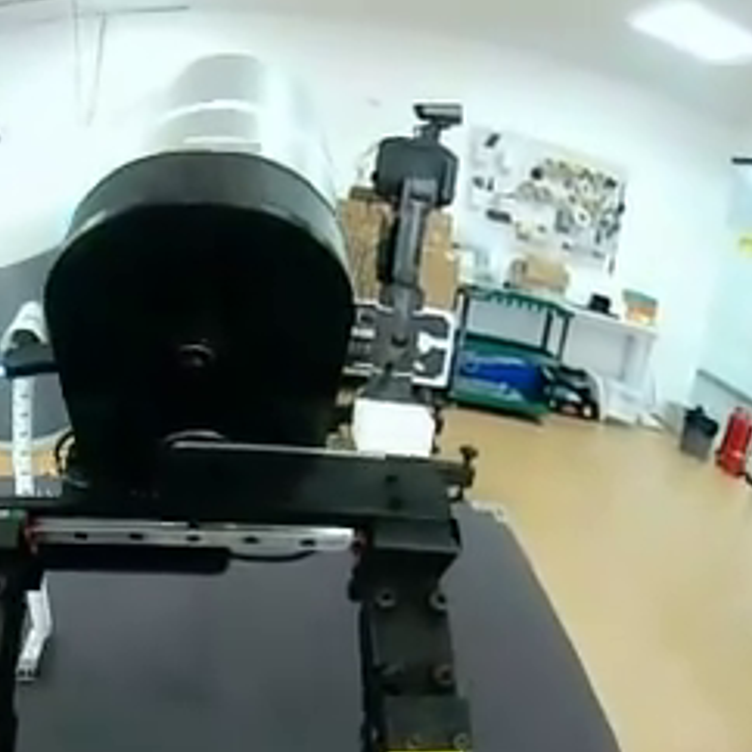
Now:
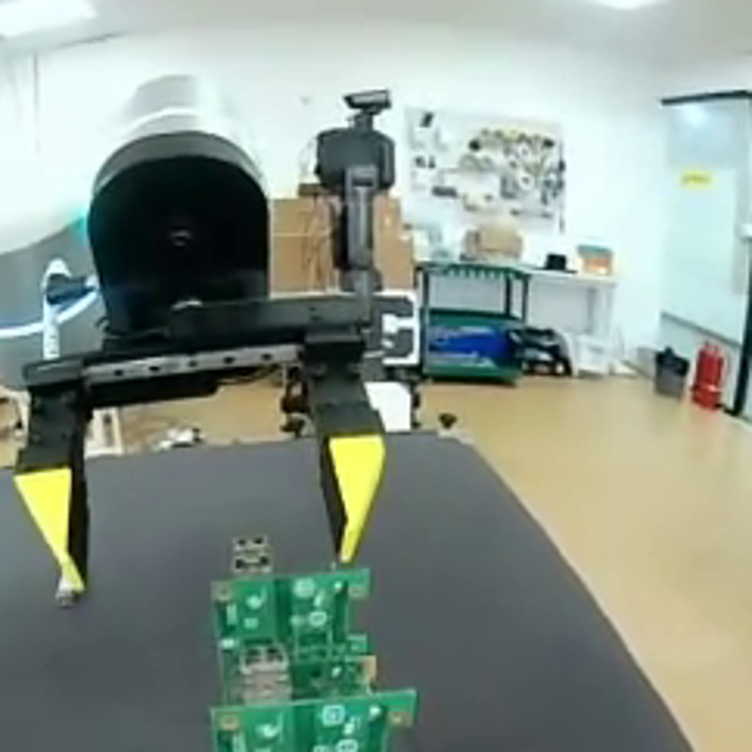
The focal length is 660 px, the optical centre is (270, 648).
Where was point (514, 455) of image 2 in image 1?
[528, 496]
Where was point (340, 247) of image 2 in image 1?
[385, 259]
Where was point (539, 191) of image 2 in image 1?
[594, 229]
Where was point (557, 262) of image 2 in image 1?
[601, 304]
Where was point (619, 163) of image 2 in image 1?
[679, 214]
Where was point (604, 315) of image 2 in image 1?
[639, 364]
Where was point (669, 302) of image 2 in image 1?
[707, 362]
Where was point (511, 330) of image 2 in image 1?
[544, 366]
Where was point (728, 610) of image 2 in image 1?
[725, 695]
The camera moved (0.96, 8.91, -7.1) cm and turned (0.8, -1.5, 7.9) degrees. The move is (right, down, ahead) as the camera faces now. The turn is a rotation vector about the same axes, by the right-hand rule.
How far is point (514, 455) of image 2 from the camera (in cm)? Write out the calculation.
Match in image 1: (528, 496)
Lens distortion: too large to triangulate
Depth ≈ 265.0 cm
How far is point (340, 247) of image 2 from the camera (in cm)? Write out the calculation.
Match in image 1: (385, 259)
Lens distortion: too large to triangulate
Depth ≈ 220.0 cm
